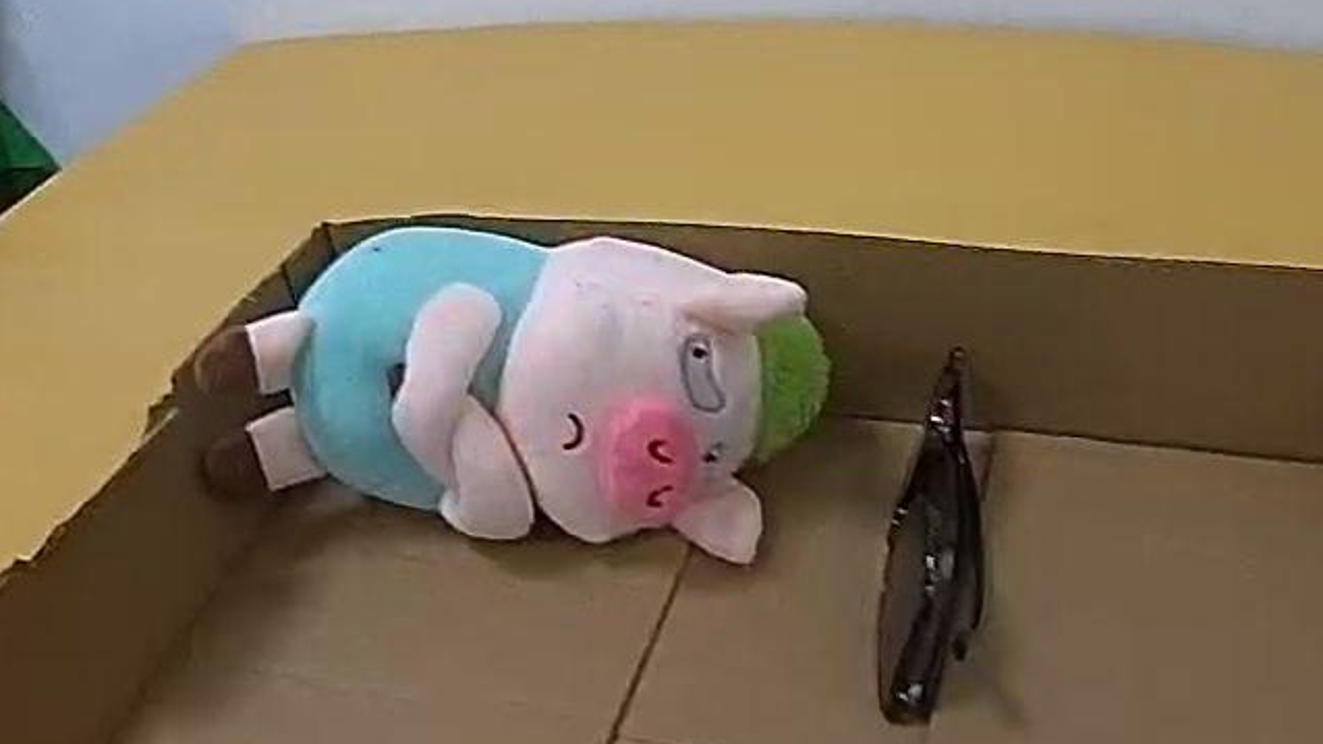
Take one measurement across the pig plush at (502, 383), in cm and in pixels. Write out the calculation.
True span ~ 22.1 cm
Edge pixels: (198, 354), (815, 413)
Span in pixels = sqrt((815 - 198)**2 + (413 - 354)**2) = 620 px
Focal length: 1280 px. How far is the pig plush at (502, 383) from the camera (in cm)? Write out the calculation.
Depth = focal length * true span / span in pixels = 1280 * 22.1 / 620 = 45.6 cm
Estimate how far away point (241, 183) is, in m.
0.825
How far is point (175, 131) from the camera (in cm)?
93.9
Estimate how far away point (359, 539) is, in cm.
49.0
